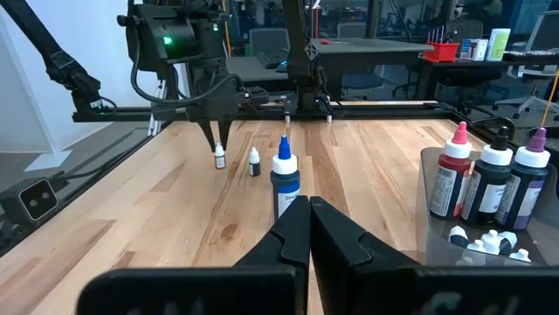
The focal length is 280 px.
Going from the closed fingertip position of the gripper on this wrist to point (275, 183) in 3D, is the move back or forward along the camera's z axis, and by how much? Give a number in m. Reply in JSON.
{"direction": "forward", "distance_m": 0.209}

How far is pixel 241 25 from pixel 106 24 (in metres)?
1.480

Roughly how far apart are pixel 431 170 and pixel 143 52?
390 millimetres

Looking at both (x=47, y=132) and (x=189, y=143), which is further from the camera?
(x=47, y=132)

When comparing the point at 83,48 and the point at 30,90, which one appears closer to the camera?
the point at 30,90

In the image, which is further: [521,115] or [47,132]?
[521,115]

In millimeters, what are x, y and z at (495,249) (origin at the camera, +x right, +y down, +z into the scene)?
(191, 82, 252)

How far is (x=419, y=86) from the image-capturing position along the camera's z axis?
2.673 metres

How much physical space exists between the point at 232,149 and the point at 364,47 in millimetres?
782

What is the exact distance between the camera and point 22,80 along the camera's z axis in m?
2.399

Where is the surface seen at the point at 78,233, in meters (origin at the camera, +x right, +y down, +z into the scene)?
(-0.259, 0.094, 0.354)

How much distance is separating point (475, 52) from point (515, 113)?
1.483 meters

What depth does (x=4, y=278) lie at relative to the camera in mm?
292

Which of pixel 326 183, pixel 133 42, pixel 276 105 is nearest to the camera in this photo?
pixel 133 42

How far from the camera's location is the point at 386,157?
1.740 ft

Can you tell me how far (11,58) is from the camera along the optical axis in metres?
2.320

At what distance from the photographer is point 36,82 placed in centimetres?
245.7

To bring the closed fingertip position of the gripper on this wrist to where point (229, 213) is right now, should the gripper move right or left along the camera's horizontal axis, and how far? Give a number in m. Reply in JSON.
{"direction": "left", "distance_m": 0.084}

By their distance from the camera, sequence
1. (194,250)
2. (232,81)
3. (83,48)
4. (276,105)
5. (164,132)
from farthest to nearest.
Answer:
1. (83,48)
2. (276,105)
3. (164,132)
4. (232,81)
5. (194,250)

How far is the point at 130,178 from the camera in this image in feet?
1.586

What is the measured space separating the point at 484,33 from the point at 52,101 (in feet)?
14.254

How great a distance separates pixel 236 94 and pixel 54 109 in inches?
121.48

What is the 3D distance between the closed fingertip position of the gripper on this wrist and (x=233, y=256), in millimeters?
233

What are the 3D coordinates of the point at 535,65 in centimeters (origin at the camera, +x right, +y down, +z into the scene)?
(184.3, -67.9, 205.1)

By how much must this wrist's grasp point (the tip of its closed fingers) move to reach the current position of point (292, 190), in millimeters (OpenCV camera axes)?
(-1, 17, 209)

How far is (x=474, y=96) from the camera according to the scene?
10.787ft

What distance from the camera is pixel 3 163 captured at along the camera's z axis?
261.0 cm
